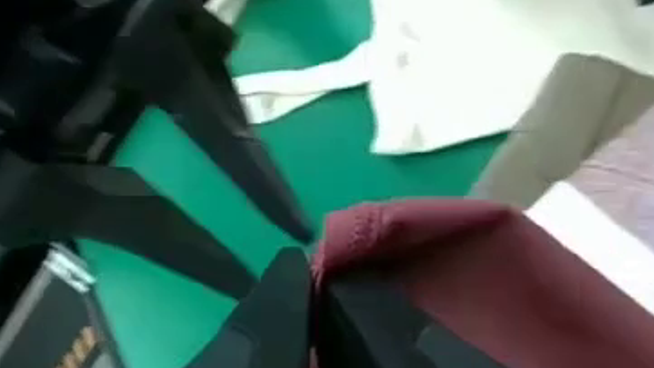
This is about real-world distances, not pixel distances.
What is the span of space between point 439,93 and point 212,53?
0.737 feet

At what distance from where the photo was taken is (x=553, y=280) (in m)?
0.113

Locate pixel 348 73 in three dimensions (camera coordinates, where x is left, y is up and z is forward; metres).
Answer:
(-0.015, 0.083, 0.444)

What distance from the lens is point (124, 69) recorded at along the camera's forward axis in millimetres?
159

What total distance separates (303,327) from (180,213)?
0.118 meters

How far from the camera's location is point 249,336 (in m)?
0.068

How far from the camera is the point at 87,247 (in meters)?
0.606

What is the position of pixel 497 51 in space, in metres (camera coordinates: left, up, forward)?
(-0.101, 0.080, 0.366)

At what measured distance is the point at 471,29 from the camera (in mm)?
383

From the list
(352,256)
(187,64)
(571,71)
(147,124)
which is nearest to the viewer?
(352,256)

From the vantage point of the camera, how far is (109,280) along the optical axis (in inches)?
21.98

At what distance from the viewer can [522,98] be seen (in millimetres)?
344

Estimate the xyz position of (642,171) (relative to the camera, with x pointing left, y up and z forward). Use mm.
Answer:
(-92, 4, 184)

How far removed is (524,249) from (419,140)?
0.899ft

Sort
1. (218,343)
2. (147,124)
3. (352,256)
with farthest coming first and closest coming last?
1. (147,124)
2. (352,256)
3. (218,343)

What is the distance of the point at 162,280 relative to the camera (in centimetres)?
50.7

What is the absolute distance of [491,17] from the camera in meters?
0.378

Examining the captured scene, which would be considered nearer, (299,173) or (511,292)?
(511,292)

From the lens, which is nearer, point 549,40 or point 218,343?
point 218,343

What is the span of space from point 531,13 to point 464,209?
29.3 centimetres

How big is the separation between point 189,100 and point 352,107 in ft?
0.911

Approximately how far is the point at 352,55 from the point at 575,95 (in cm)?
21.3

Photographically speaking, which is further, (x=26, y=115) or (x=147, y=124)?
(x=147, y=124)
